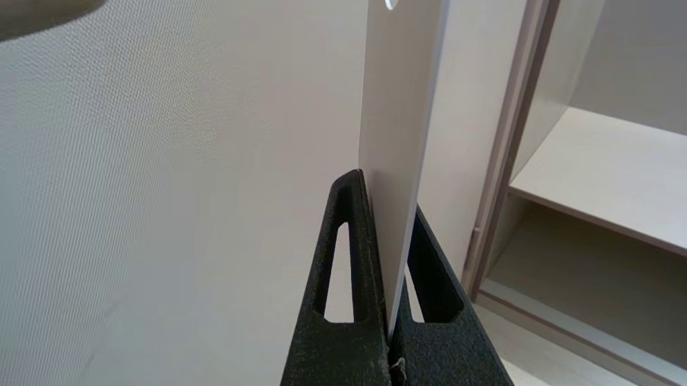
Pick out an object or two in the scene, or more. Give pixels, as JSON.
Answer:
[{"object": "sign", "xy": [403, 88]}]

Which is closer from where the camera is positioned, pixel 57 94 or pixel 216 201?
pixel 57 94

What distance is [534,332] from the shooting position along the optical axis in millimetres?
1048

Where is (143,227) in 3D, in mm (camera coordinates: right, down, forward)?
(-108, 19, 236)

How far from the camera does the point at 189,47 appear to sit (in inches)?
8.60

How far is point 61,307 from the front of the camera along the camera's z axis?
0.21m

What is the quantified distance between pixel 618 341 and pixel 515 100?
1.971 feet

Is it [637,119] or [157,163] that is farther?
[637,119]

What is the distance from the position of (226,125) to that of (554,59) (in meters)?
0.75

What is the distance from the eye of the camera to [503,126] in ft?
2.64

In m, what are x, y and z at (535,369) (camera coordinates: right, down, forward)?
(0.422, 0.391, 0.992)

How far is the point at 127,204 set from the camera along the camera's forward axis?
0.22 metres

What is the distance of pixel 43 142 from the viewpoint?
0.18 m

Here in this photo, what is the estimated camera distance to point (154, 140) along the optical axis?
0.22 m

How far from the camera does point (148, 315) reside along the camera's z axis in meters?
0.26

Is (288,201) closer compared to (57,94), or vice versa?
(57,94)

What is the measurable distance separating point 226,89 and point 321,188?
0.474 feet

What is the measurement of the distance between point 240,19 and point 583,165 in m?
0.92
